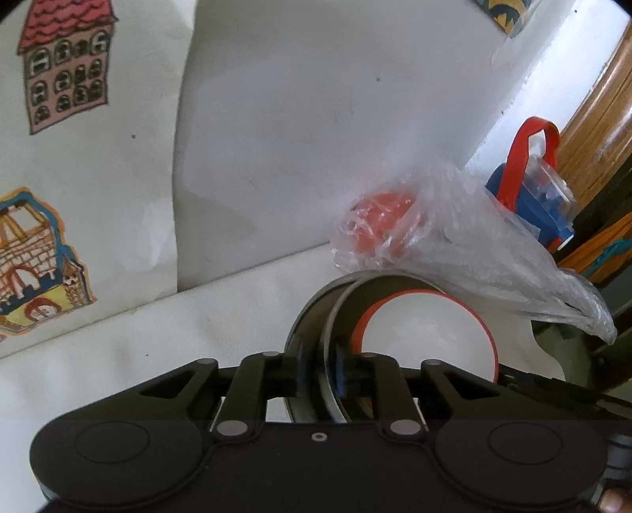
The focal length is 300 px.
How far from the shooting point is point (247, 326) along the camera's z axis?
0.667ft

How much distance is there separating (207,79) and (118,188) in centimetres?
6.4

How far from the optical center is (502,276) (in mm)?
173

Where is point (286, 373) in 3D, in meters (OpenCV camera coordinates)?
(-0.012, 0.036, 0.100)

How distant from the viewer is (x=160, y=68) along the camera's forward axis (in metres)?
0.08

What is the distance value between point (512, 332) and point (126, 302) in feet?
1.22

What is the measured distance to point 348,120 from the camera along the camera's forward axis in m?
0.16

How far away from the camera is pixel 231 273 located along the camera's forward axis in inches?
8.83

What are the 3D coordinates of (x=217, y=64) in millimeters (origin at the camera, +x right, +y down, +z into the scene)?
(-41, -84, 92)

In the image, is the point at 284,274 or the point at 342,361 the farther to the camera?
the point at 284,274

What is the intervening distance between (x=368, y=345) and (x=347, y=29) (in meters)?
0.16

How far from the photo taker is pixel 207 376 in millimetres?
83

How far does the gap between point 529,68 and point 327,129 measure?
0.852 ft

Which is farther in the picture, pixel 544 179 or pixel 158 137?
pixel 544 179

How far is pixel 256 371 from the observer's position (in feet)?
0.29

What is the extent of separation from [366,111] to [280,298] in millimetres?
147

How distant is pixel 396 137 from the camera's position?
20.1 cm

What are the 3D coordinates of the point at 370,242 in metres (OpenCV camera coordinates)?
(0.039, -0.023, 0.223)

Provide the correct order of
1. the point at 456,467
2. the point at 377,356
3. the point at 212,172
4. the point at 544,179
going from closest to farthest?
the point at 456,467
the point at 377,356
the point at 212,172
the point at 544,179

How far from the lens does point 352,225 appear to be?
242 millimetres

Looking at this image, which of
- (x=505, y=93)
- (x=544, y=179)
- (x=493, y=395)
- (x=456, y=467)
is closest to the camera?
(x=456, y=467)

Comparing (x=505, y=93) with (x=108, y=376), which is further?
(x=505, y=93)

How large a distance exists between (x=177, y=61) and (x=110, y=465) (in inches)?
4.95
